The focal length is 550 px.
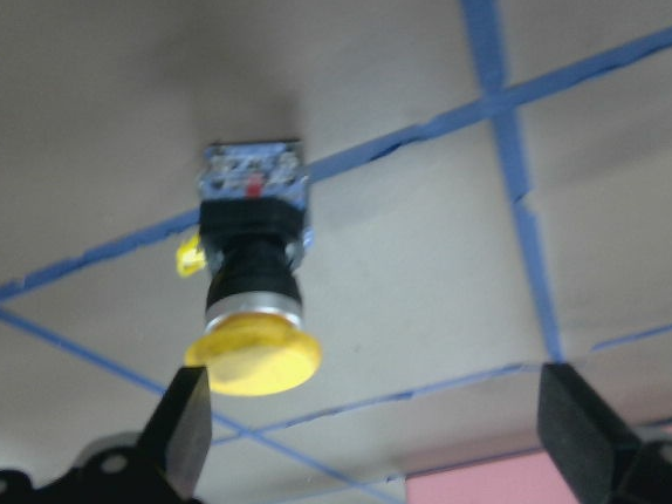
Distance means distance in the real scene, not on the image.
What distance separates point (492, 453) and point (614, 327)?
0.914 feet

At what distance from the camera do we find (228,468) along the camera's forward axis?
527 mm

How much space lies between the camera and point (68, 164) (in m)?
0.187

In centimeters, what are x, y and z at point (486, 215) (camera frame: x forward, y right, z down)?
(23.4, 6.4, -1.6)

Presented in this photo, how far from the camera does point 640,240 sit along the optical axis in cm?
26.1

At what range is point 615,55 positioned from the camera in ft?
0.557

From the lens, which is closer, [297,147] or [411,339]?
[297,147]

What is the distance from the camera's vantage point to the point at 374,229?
0.234 meters

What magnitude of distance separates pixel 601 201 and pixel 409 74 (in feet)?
0.377

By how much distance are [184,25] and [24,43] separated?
45mm

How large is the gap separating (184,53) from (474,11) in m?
0.083

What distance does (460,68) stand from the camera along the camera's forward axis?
0.554ft

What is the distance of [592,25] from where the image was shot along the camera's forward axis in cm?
16.0

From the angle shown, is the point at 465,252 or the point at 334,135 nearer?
the point at 334,135

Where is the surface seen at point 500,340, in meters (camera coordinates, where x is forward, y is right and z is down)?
(0.342, 0.102, 0.055)

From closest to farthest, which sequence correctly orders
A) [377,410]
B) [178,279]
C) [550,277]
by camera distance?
1. [178,279]
2. [550,277]
3. [377,410]

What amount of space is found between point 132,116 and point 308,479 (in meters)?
0.508

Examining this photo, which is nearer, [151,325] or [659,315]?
[151,325]

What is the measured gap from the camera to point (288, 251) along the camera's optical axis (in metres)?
0.190

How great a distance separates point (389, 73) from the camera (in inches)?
6.62

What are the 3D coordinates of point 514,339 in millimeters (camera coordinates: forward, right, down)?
(342, 111, 54)

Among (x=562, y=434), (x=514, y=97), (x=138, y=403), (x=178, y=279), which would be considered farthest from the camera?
(x=138, y=403)
